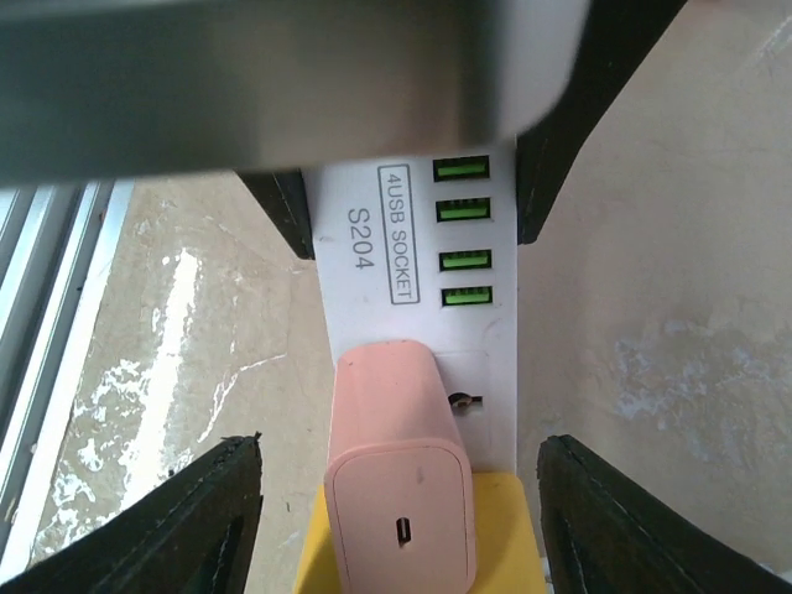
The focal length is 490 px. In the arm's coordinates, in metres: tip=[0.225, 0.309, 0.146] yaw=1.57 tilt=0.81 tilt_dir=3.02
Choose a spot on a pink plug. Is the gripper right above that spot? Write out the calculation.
Pink plug: at (396, 483)
Spot straight below the gripper: (399, 462)
Offset right in the image ≈ -0.002 m
Offset up in the image ≈ -0.003 m
Image right, in the arm's axes = (cos(yaw), sin(yaw)) = (cos(1.57), sin(1.57)) = (0.001, 1.000)
Image up, in the arm's axes = (-sin(yaw), cos(yaw)) = (-1.000, 0.001)
Move = offset right · image right + offset up · image up = -0.002 · (0.001, 1.000) + (-0.003) · (-1.000, 0.001) = (0.003, -0.002) m
Goal = tip + move = (0.225, 0.309) + (0.003, -0.002) = (0.228, 0.307) m
Length of the move = √(0.003² + (-0.002)²) = 0.004 m
Lined up (within 0.02 m)? 0.004 < 0.02, so yes
